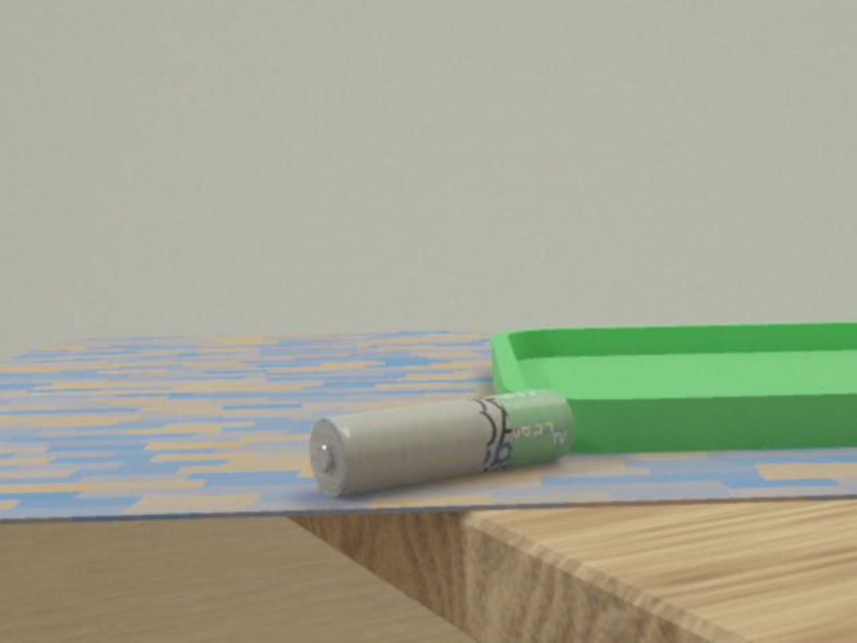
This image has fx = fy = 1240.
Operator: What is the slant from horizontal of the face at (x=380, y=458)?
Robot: about 90°
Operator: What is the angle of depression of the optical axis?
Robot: about 5°
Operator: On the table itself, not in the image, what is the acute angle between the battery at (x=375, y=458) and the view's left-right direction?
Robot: about 32°
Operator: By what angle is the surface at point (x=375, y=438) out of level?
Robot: about 60°
